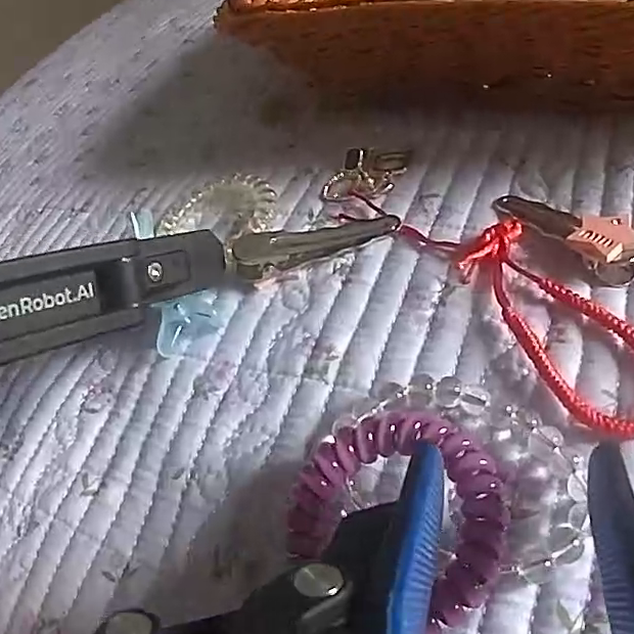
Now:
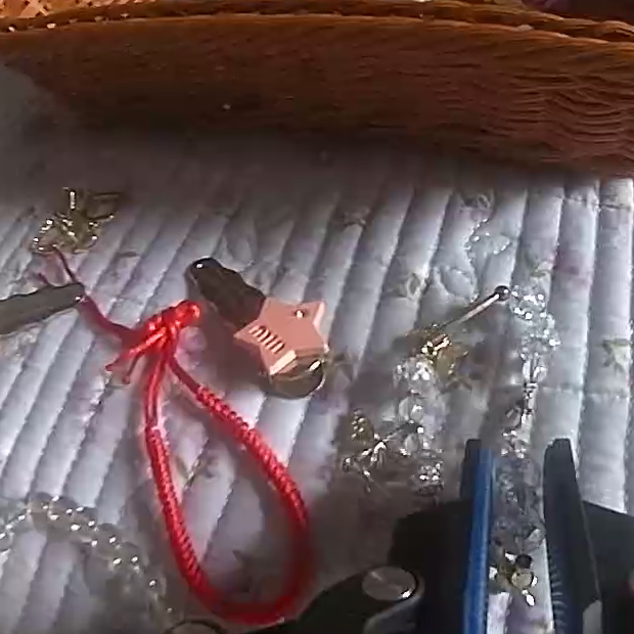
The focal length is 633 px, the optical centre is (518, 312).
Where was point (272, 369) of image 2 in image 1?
[608, 258]
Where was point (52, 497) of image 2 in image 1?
[404, 377]
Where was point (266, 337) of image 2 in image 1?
[595, 237]
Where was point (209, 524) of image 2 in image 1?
[572, 375]
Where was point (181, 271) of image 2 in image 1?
[487, 204]
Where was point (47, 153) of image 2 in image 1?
[302, 131]
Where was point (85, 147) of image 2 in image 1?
[344, 124]
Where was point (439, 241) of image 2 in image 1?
out of view
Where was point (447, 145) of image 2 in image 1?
out of view
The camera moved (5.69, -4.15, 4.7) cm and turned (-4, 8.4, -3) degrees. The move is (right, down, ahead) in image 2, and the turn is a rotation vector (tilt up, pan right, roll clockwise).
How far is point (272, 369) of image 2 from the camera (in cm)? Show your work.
In image 1: (608, 258)
Lens distortion: too large to triangulate
Estimated depth ≈ 13.8 cm
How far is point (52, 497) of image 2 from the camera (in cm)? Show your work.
In image 1: (404, 377)
Lens distortion: too large to triangulate
Estimated depth ≈ 11.8 cm
